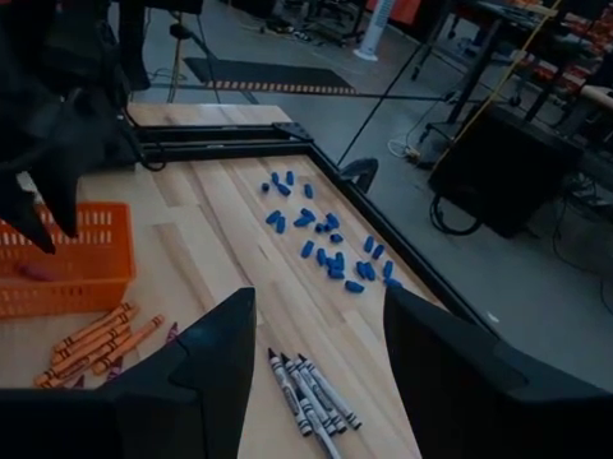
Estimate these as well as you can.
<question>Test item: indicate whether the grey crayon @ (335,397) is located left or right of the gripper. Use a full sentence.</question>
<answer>The lateral correction needed for the grey crayon @ (335,397) is to the right.</answer>
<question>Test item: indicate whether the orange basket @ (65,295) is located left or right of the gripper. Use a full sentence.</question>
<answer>The lateral correction needed for the orange basket @ (65,295) is to the left.</answer>
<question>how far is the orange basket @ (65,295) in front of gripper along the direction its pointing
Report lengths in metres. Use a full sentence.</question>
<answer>Projected onto the approach axis, the distance from the fingertips to the orange basket @ (65,295) comes to 0.232 metres.</answer>
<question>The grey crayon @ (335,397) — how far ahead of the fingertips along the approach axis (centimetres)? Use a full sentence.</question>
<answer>Moving straight along its axis, the tool tip reaches the level of the grey crayon @ (335,397) after 22.3 centimetres.</answer>
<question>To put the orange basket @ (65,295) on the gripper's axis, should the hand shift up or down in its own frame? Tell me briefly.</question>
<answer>You'd move down.</answer>
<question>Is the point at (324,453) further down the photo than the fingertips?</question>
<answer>Yes.</answer>
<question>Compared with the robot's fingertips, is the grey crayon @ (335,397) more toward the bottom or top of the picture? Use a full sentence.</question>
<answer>The grey crayon @ (335,397) is closer to the bottom edge than the robot's fingertips.</answer>
